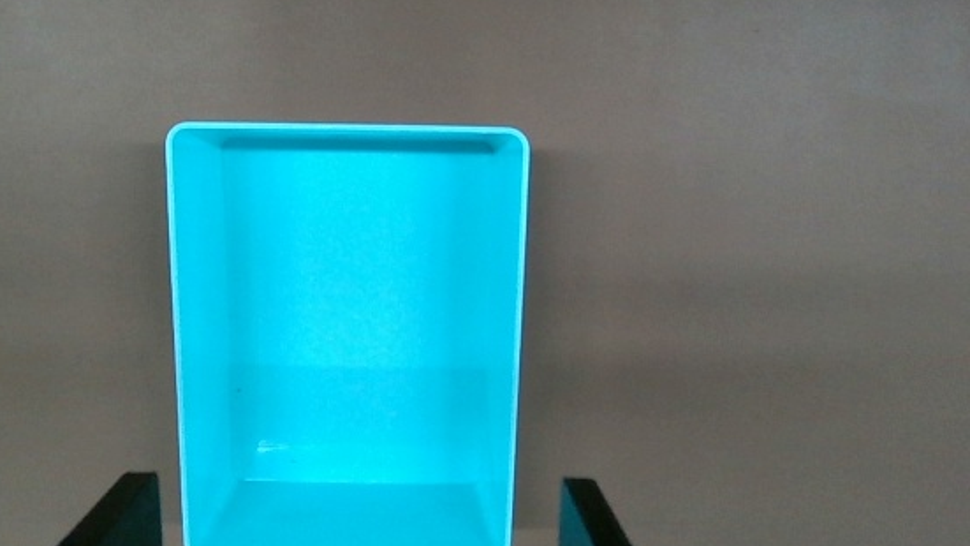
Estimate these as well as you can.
Test item: indicate whether the turquoise bin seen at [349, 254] is located left or right of the gripper.
=> left
In the tool frame, where vertically is the turquoise bin compared with the gripper's line of pointing? Use centimetres.
=> 0.5 up
How far must the end effector move forward until its tips are level with the turquoise bin? Use centimetres. Digits only.
=> 40.1
